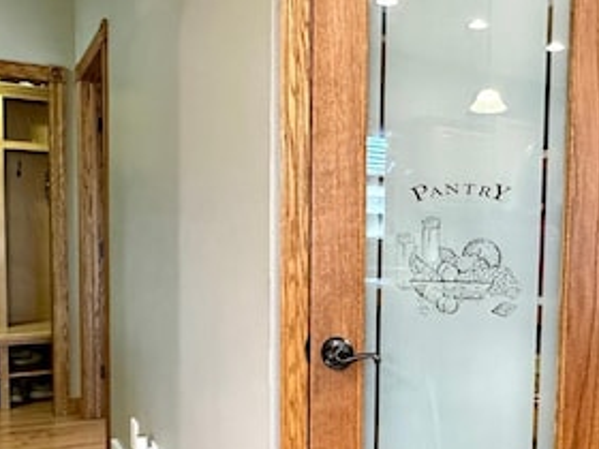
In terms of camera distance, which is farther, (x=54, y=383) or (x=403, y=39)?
(x=54, y=383)

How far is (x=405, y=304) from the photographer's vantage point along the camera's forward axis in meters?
1.34

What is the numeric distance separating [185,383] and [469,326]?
107 centimetres

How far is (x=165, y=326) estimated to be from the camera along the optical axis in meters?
2.26

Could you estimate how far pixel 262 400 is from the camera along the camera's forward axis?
1449 mm

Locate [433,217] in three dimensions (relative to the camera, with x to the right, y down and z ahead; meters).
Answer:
(0.29, -0.01, 1.33)

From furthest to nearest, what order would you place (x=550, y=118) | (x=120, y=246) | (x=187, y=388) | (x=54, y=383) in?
1. (x=54, y=383)
2. (x=120, y=246)
3. (x=187, y=388)
4. (x=550, y=118)

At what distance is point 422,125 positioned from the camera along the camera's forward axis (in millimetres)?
1338

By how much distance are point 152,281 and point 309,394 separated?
3.95ft

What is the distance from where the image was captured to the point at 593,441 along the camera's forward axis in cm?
116

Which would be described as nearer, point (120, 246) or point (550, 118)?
point (550, 118)

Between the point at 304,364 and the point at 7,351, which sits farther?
the point at 7,351

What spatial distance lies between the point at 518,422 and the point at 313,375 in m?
0.45

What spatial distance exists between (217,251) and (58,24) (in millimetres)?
3129

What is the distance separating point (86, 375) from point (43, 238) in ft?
4.11

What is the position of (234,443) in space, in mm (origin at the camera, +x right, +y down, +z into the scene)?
(-167, 580, 1616)

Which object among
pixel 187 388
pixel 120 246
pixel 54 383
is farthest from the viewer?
pixel 54 383

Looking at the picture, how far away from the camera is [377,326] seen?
1350 mm

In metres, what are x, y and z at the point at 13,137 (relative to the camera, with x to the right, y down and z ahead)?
(-2.05, -0.60, 4.75)

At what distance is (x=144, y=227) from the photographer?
2525mm

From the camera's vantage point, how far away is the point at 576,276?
1.18 m

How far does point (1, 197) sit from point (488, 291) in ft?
13.2

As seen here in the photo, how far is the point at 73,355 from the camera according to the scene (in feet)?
13.7
